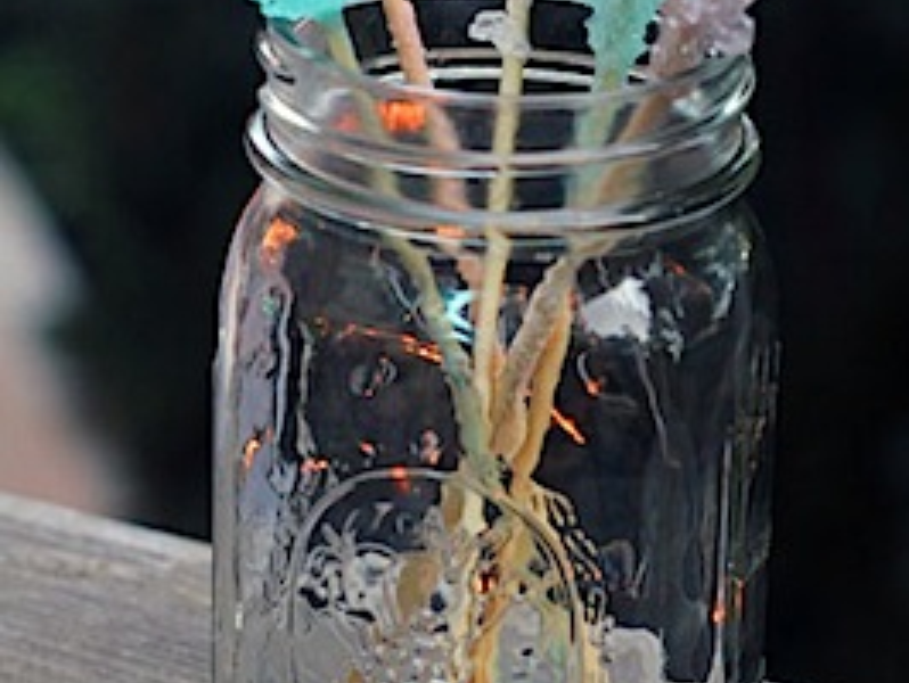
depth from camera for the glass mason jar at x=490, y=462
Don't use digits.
sixty-seven centimetres

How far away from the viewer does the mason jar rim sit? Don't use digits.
sixty-three centimetres

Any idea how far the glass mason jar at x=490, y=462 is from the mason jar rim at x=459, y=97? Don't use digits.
six centimetres

